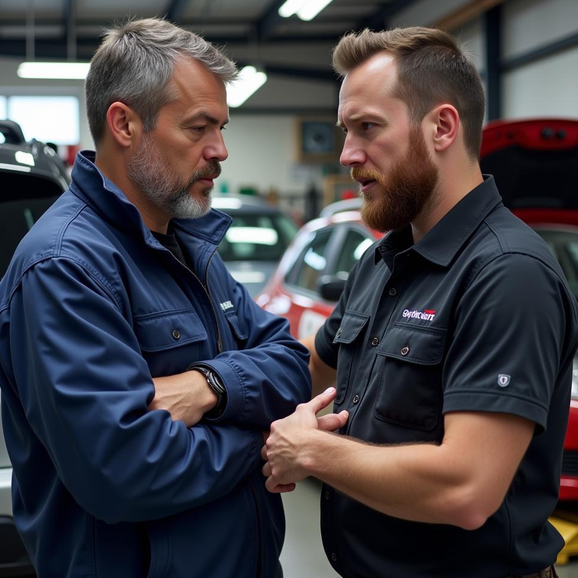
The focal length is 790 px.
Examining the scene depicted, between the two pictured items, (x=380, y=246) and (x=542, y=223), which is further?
(x=542, y=223)

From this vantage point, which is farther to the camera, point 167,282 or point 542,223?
point 542,223

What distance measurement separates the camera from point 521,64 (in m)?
11.2

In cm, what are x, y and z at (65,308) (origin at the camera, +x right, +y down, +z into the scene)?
(-40, 4, 143)

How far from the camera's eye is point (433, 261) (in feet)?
5.32

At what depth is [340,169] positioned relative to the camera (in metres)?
17.7

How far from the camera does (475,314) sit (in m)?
1.44

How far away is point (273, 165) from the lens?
1785cm

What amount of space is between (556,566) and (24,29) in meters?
14.6

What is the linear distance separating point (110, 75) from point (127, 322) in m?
0.57

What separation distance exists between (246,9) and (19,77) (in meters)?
5.06

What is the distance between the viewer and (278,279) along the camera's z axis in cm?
532

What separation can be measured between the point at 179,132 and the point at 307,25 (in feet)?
50.4

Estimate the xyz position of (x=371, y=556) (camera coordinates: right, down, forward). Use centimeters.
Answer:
(17, 54, 160)

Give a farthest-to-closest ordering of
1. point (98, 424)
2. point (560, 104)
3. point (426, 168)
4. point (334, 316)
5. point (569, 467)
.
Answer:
point (560, 104) > point (569, 467) > point (334, 316) > point (426, 168) > point (98, 424)

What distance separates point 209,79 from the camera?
1770 millimetres

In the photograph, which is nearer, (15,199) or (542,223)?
(15,199)

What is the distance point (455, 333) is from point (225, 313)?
0.63m

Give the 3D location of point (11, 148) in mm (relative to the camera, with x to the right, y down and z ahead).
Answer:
(-983, -496, 2801)

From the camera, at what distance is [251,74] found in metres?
12.7

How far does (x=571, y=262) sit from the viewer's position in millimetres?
4400

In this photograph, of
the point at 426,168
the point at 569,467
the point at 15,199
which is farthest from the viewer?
the point at 569,467

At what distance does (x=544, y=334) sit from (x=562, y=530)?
235 centimetres
